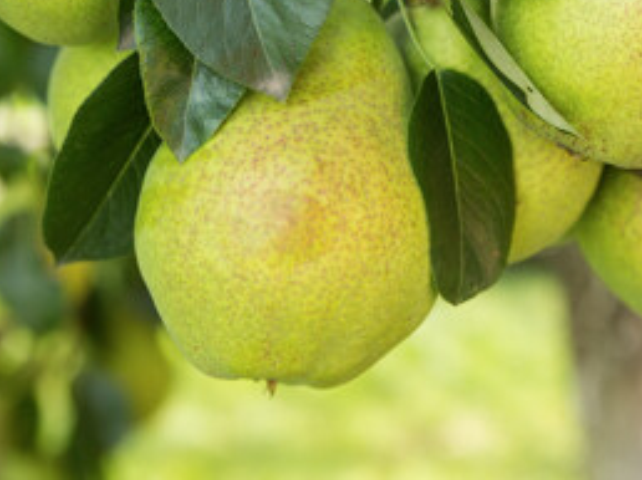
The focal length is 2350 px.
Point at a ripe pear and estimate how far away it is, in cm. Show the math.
Pixel: (294, 222)
Edge pixels: (230, 376), (379, 23)
Size in pixels = sqrt((379 - 230)**2 + (376 - 23)**2) = 383 px
Physical size ~ 9.3 cm
Depth = focal length * physical size / size in pixels = 2350 * 9.3 / 383 = 57.1 cm
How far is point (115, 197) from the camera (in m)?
0.612
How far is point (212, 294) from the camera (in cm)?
56.6
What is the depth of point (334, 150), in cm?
57.4
